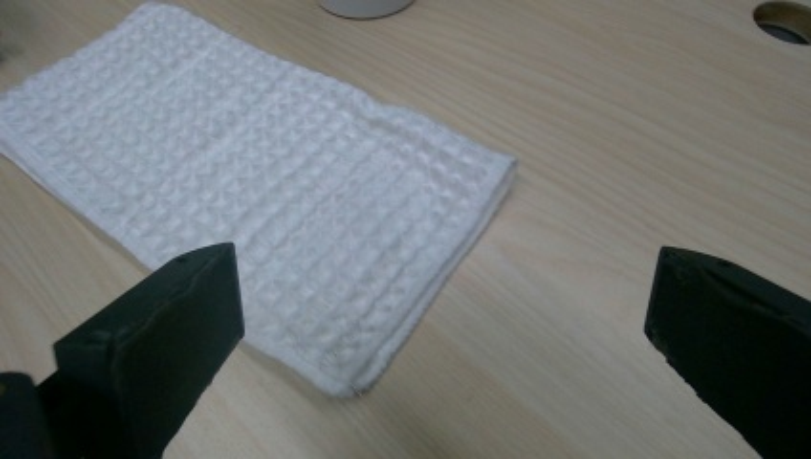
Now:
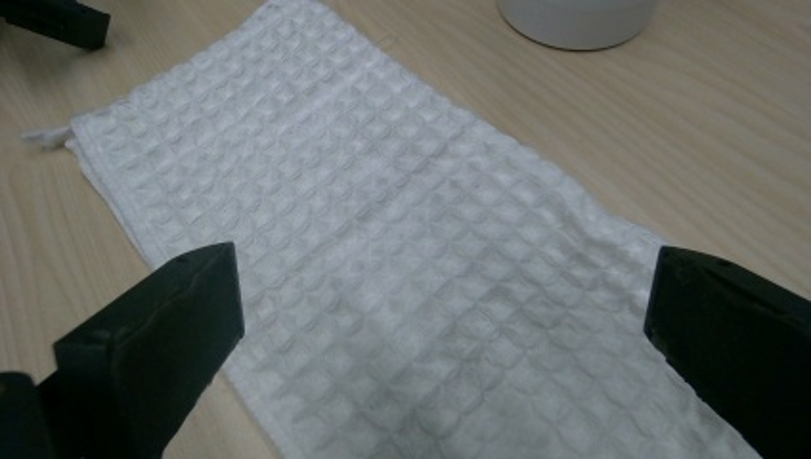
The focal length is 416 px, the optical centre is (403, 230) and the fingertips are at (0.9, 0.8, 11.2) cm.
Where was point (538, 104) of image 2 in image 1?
[341, 52]
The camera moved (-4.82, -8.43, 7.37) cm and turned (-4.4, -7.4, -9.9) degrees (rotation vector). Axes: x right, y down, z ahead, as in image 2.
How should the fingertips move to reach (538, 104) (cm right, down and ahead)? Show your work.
Match in image 1: (341, 52)
Lens distortion: small
With the camera's turn undone = (341, 52) rotated by (4.4, 7.4, 9.9) degrees = (429, 11)
Disparity in x = 429 - 538 = -109 px
Pixels from centre = 429 - 403 = 26 px
Depth = (focal length * move right - pixels from centre * move ahead) / disparity = (416 * (-4.82) - 26 * 7.37) / (-109) = (-2005.12 - 191.62) / (-109) = -2196.74 / (-109) = 20.2 cm
Right of the camera = (x - centre x) * depth / focal length = (538 - 403) * 20.2 / 416 = 6.6 cm
Down from the camera = (y - centre y) * depth / focal length = (104 - 230) * 20.2 / 416 = -6.1 cm
From the fingertips = (right, down, depth) - fingertips = (6.6, -6.1, 20.2) - (0.9, 0.8, 11.2) = (5.7, -6.9, 9.0) cm
Is that point where the fingertips would close? no
